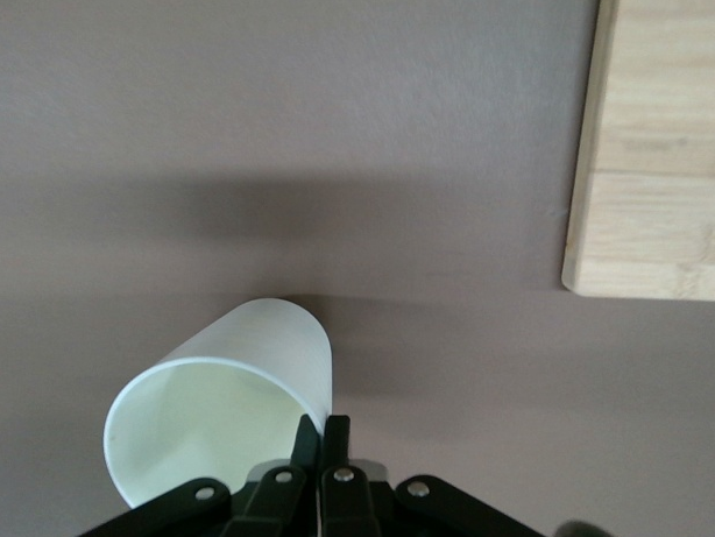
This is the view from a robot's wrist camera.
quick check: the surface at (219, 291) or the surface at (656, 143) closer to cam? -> the surface at (656, 143)
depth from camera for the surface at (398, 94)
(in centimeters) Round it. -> about 20 cm
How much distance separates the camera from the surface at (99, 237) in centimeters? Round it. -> about 22 cm
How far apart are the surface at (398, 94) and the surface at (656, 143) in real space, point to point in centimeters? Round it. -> about 11 cm
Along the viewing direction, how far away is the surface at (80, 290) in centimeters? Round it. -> about 22 cm
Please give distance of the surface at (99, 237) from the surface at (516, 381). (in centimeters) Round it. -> about 22 cm
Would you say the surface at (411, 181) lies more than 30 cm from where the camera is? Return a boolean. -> false
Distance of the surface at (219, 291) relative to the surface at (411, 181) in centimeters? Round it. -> about 11 cm
